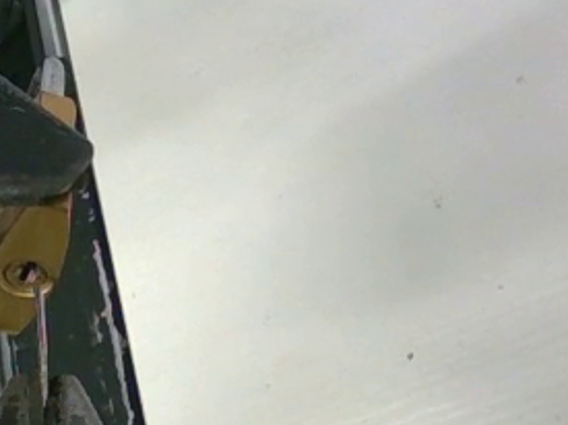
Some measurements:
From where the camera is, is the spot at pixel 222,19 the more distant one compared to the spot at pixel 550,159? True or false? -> True.
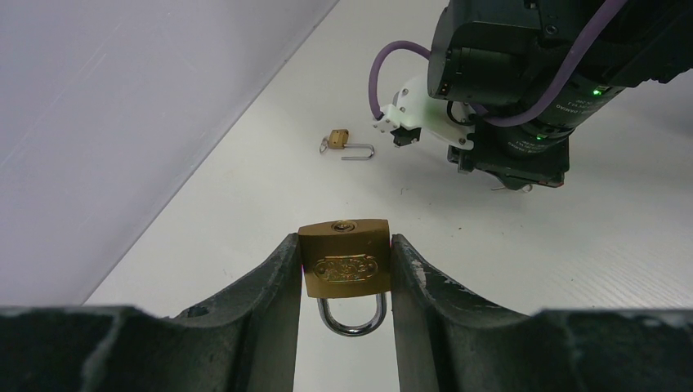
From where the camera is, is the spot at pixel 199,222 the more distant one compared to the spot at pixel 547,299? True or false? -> True.
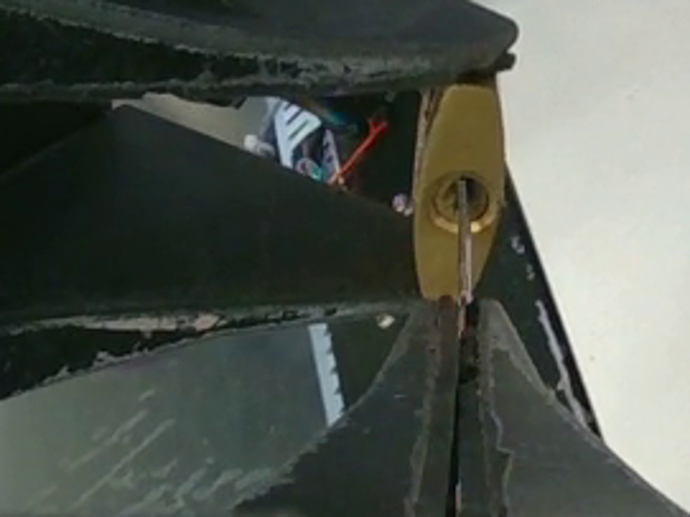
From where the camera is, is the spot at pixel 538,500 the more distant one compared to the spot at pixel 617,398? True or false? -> False.
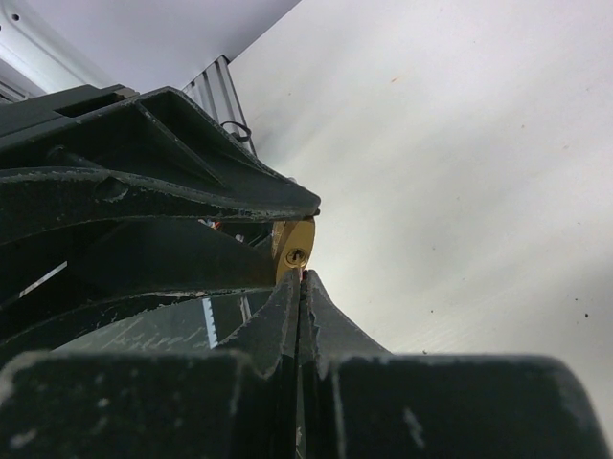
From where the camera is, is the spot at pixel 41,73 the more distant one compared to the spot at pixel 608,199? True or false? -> True.
